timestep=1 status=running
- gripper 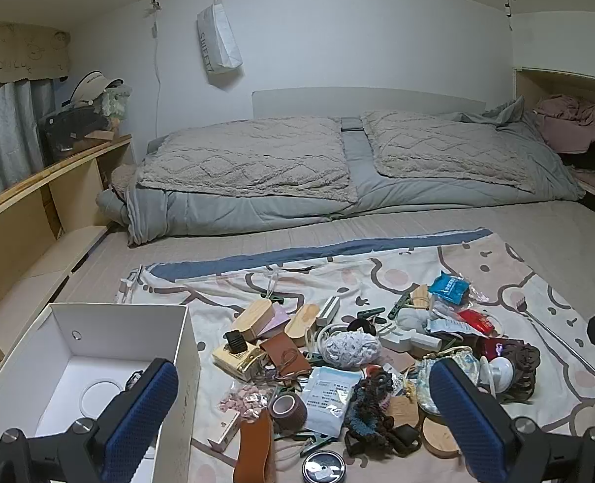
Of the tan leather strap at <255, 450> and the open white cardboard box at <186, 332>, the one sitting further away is the open white cardboard box.
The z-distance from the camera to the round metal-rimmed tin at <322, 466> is 258 mm.
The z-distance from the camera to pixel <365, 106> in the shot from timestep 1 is 1199 mm.
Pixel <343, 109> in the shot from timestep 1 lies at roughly 1197 mm from the camera.
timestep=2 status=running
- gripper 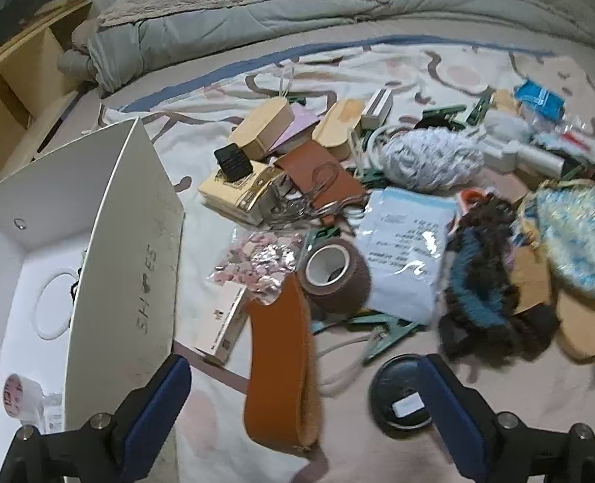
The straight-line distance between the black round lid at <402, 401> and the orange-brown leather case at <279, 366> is 75 mm.
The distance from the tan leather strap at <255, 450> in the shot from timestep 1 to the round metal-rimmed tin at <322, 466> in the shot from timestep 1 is 77 mm.
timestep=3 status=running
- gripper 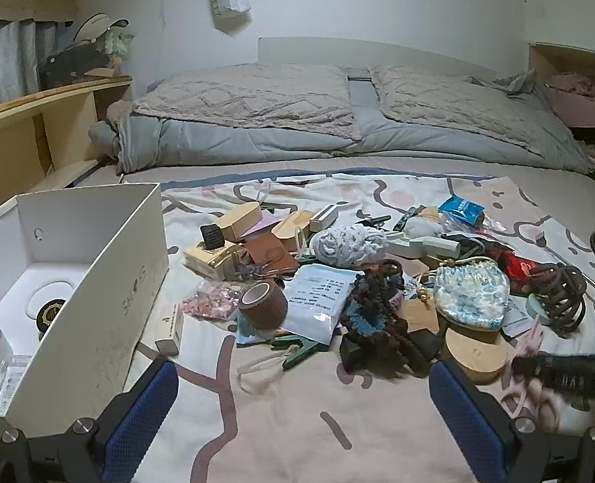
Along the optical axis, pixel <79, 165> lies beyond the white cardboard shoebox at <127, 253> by 574 mm.
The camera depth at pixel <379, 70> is 1010 mm.
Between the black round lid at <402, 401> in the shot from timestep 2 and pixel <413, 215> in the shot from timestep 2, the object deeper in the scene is pixel <413, 215> in the shot from timestep 2.
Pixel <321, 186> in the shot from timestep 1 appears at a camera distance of 914 mm.
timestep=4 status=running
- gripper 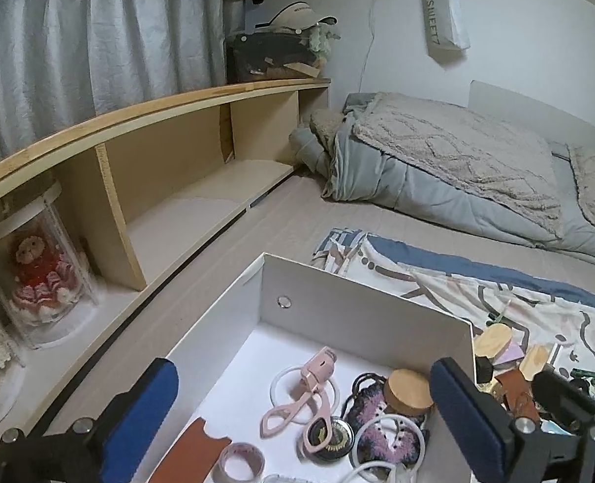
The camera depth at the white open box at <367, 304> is 330 mm.
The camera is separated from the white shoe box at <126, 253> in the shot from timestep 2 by 162 mm.
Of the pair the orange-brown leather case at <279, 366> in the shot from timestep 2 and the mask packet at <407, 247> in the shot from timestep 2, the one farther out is the mask packet.
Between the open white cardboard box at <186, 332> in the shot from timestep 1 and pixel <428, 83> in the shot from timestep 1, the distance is 1406 mm.
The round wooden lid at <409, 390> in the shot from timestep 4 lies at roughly 301 mm from the camera.
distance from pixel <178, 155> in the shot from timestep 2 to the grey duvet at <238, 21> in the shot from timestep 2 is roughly 428 mm
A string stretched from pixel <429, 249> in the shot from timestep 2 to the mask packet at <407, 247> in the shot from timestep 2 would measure 15 mm.
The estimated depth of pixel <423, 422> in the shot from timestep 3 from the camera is 177 mm.
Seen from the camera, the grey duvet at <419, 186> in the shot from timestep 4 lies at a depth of 728 mm.
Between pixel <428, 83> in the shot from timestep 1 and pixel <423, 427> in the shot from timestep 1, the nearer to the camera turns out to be pixel <423, 427> in the shot from timestep 1.
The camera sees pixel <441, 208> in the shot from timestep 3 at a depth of 449 mm.
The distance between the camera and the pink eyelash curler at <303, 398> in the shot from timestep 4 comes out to 292 mm.
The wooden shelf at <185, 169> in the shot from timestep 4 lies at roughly 824 mm from the camera.
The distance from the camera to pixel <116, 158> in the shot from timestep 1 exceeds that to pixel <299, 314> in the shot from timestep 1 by 633 mm.
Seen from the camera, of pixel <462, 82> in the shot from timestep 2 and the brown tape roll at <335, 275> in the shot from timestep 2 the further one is pixel <462, 82> in the shot from timestep 2.
